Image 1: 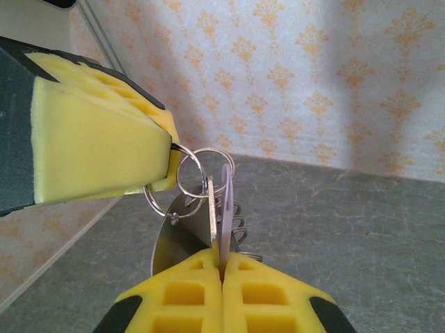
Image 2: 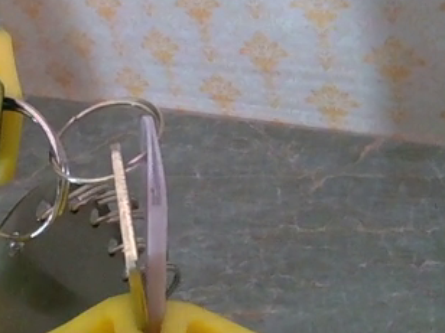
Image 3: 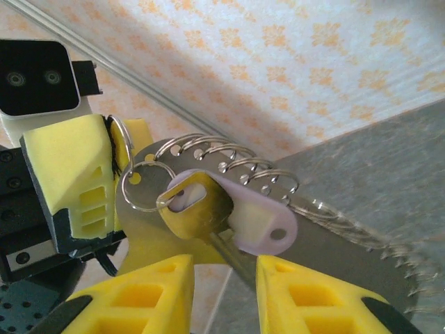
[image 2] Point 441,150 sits 609 mm from the camera.
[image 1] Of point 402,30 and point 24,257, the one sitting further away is point 24,257.
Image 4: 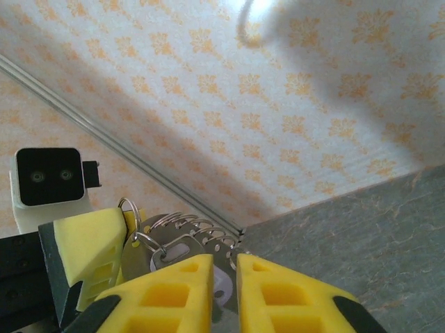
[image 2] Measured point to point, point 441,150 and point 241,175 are 208 mm apart.
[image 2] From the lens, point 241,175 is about 644 mm away.
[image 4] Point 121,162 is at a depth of 861 mm.
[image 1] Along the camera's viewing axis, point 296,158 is 668 mm out.
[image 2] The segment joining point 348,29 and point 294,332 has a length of 296 mm.
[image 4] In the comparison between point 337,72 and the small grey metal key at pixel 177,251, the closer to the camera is the small grey metal key at pixel 177,251.
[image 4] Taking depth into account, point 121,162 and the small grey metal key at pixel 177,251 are 792 mm apart.
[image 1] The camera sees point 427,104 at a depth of 439 mm.
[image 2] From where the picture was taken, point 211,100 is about 730 mm away.
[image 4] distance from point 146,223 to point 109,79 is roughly 639 mm
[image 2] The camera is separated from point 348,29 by 574 mm.
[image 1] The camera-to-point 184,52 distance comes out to 648 mm.
